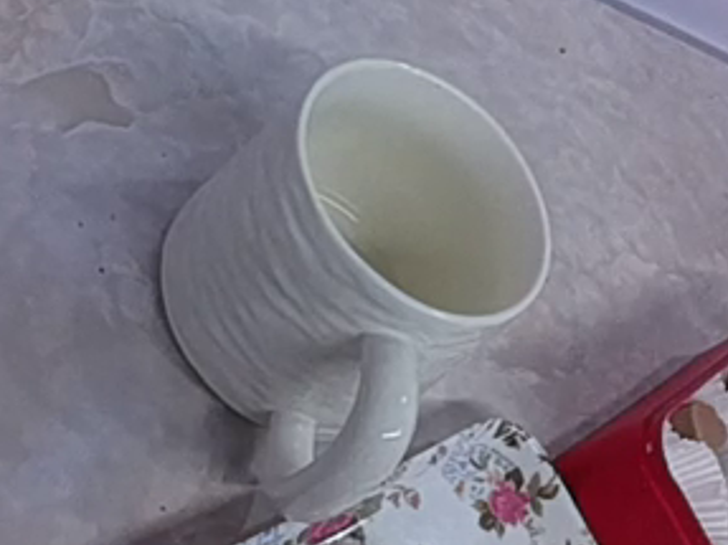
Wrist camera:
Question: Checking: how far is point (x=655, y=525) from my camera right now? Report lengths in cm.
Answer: 29.8 cm.

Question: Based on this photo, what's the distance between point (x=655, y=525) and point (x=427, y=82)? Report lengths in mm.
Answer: 173 mm.

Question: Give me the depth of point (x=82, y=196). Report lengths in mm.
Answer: 285 mm.

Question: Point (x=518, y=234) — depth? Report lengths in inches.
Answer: 10.9 in.

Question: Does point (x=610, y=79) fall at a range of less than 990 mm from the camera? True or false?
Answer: True.

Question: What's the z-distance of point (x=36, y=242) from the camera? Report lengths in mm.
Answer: 267 mm.

